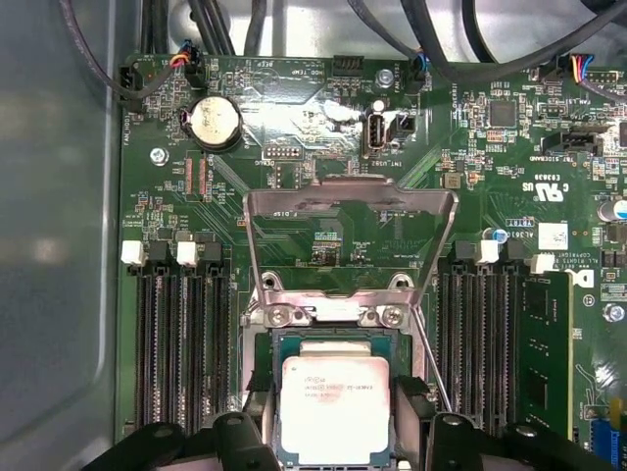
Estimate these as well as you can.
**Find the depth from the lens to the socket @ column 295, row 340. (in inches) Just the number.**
6.2

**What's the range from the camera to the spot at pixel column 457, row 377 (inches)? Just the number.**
6.4

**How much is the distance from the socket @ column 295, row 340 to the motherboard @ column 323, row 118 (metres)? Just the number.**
0.093

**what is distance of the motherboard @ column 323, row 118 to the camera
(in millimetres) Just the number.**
166

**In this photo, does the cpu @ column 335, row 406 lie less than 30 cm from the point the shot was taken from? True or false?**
true

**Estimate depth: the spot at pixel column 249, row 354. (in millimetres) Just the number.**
161

